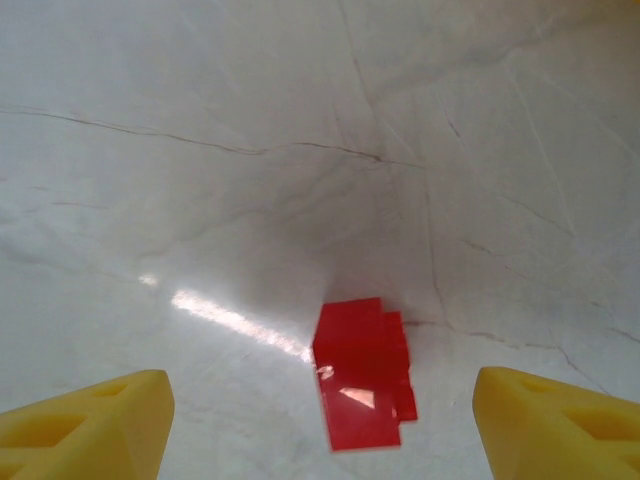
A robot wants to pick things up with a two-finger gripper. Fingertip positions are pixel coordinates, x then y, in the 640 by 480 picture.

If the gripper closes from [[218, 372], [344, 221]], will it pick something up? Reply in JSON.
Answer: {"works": false, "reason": "slips"}

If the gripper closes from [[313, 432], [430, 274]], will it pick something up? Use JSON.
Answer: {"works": true}

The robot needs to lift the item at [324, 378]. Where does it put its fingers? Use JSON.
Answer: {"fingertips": [[293, 360], [444, 343]]}

